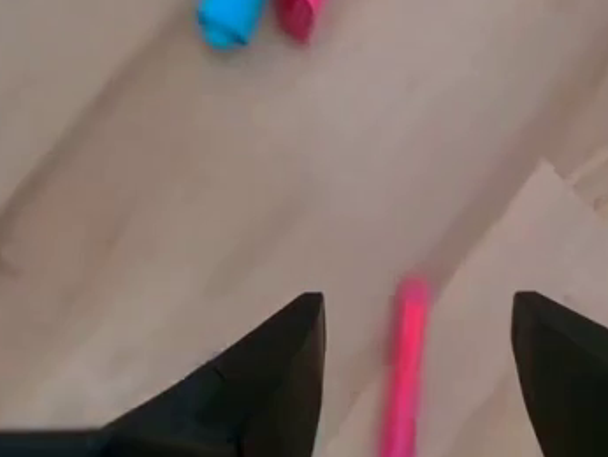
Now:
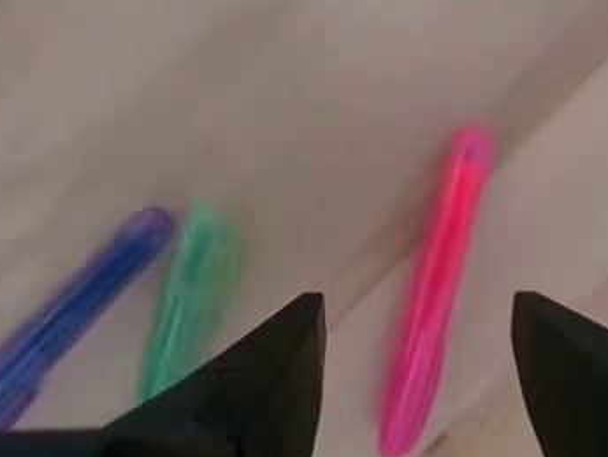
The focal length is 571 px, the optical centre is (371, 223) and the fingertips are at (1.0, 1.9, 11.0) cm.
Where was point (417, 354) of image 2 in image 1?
[398, 431]
